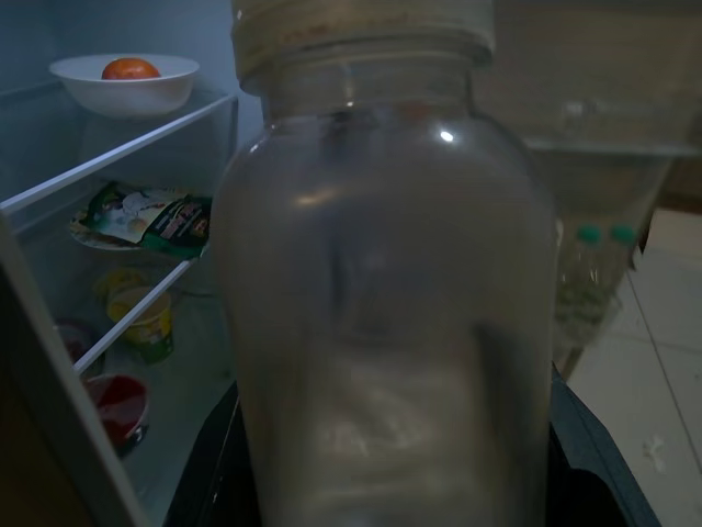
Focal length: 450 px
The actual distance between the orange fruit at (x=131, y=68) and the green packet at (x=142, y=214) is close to 18 centimeters.
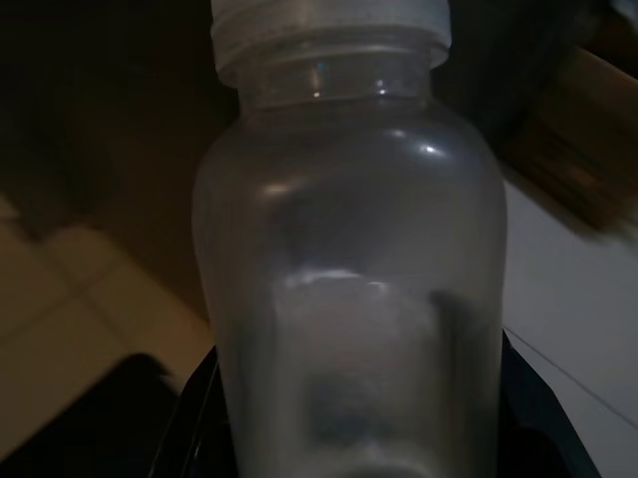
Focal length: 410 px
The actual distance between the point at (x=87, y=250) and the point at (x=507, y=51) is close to 95 centimeters.
